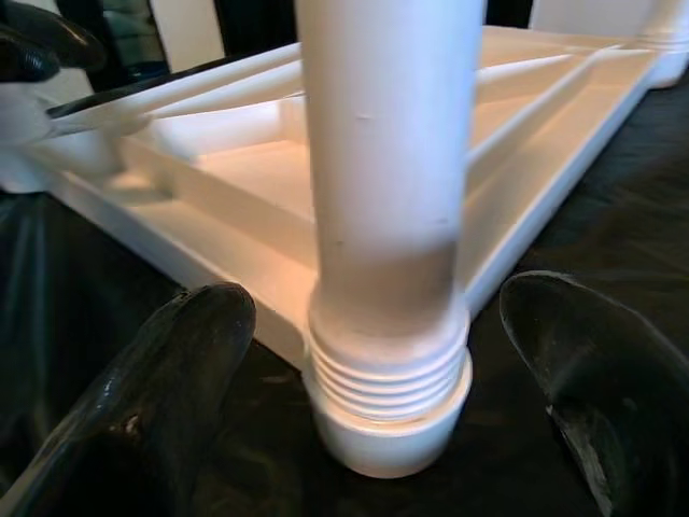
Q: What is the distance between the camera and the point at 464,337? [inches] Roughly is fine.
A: 4 in
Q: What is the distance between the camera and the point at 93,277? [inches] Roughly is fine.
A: 9 in
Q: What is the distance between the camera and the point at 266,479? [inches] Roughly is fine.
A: 5 in
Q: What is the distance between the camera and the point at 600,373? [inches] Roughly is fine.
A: 3 in
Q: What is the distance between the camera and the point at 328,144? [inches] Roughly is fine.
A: 3 in
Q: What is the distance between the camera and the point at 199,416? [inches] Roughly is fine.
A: 3 in
